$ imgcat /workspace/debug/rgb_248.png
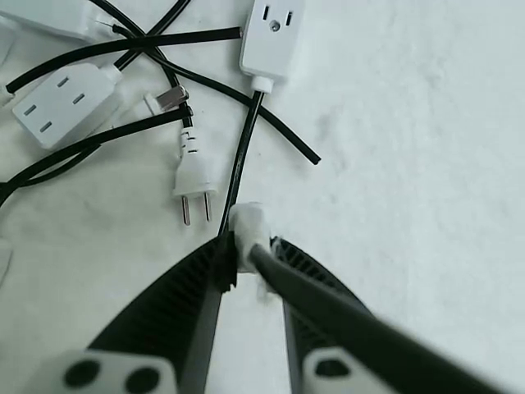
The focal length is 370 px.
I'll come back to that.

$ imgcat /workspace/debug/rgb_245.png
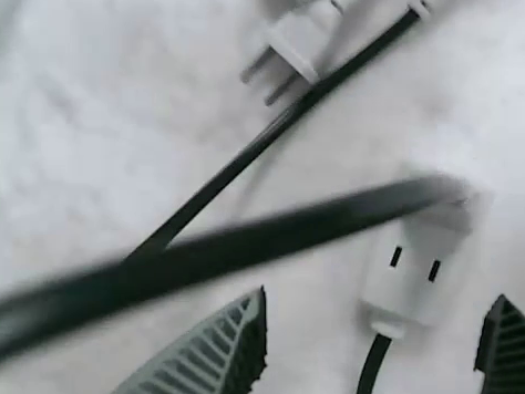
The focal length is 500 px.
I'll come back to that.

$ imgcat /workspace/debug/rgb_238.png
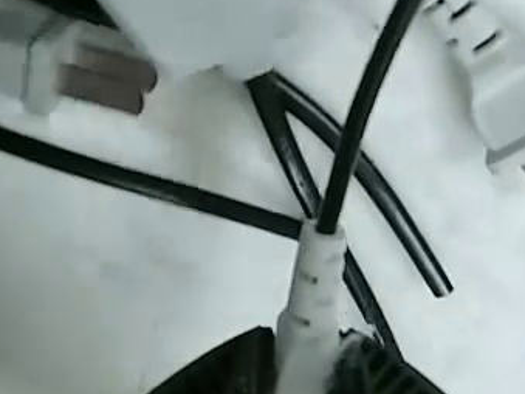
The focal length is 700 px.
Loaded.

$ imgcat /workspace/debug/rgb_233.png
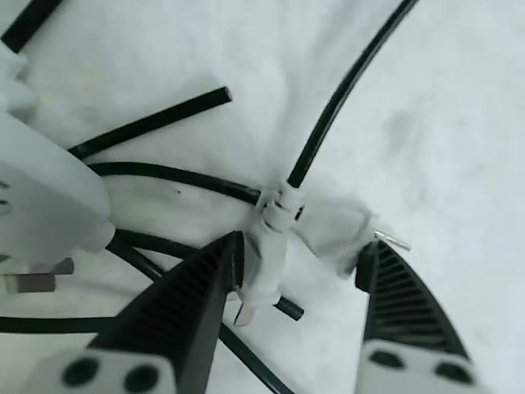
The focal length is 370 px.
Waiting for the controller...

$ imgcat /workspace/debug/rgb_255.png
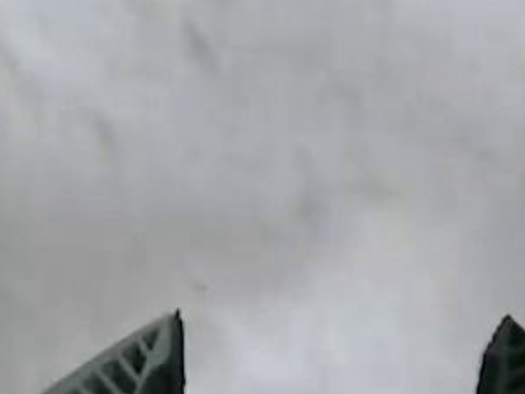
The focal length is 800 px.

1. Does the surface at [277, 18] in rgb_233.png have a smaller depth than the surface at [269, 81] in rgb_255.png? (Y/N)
Y
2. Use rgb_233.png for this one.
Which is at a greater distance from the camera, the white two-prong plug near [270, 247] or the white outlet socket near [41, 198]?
white two-prong plug
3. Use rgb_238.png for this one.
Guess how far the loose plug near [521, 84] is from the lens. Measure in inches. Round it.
5
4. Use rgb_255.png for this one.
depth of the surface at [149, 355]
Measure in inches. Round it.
4
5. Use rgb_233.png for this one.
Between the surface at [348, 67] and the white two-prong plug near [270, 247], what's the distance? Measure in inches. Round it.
2
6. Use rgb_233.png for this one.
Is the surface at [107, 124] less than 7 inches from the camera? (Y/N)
Y
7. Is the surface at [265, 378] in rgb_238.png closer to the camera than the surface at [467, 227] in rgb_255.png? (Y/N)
Y
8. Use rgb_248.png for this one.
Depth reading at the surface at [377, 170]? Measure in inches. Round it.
8
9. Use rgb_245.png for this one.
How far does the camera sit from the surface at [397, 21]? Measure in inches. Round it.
6
